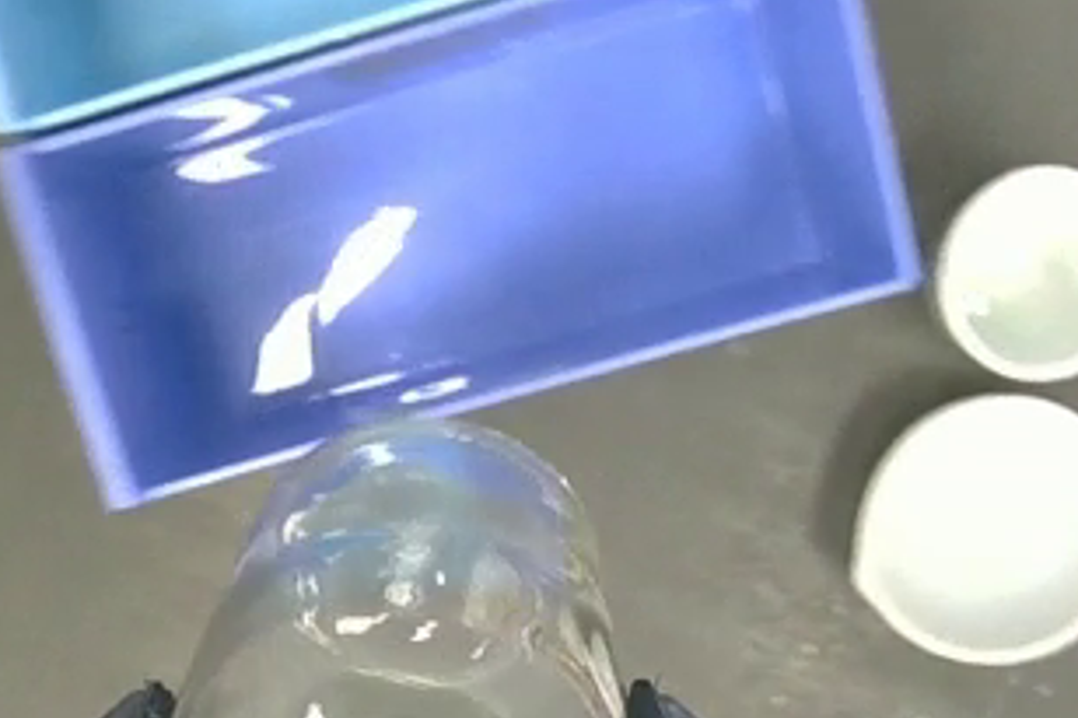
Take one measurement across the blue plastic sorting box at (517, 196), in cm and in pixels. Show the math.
Actual size ≈ 16.9 cm
Opposite edges: (47, 327), (883, 95)
Size in pixels = √((883 - 47)² + (327 - 95)²) = 868 px
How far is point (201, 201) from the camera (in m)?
0.34
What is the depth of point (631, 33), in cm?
32.7
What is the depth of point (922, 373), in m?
0.34
